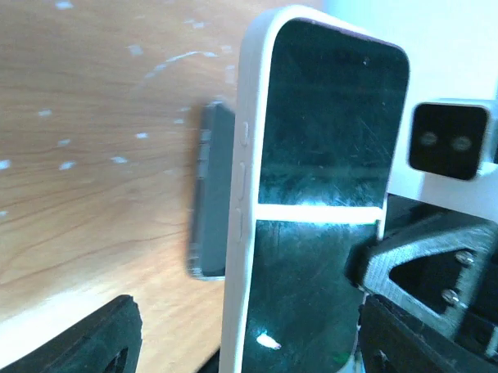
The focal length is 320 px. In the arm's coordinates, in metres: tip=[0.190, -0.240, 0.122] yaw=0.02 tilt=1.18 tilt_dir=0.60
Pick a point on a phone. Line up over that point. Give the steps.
Phone: pixel (322, 89)
Spot straight below the gripper: (28, 285)
Error right in the image ≈ 0.009 m
Error up in the image ≈ 0.069 m
Image right, in the arm's axes = (cos(yaw), sin(yaw)) = (cos(0.02), sin(0.02)) = (1.000, 0.020)
Image up, in the arm's axes = (-sin(yaw), cos(yaw)) = (-0.020, 1.000)
Move = error right × image right + error up × image up = 0.009 × (1.000, 0.020) + 0.069 × (-0.020, 1.000) = (0.008, 0.069) m
New position = tip + move = (0.190, -0.240) + (0.008, 0.069) = (0.198, -0.171) m
Distance to move = √(0.008² + 0.069²) = 0.069 m
Lined up before moving (within 0.02 m)? 0.069 ≥ 0.02, so no
